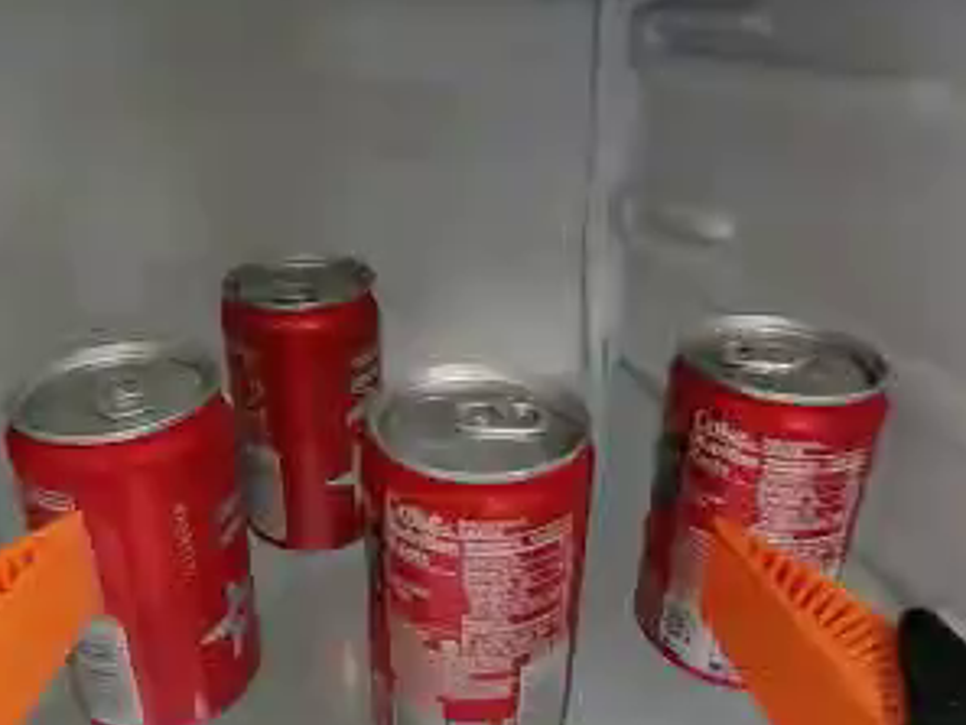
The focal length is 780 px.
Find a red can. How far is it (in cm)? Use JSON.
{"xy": [121, 434], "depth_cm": 18.5}
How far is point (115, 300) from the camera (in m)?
0.374
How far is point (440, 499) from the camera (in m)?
0.169
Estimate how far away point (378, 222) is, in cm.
39.2
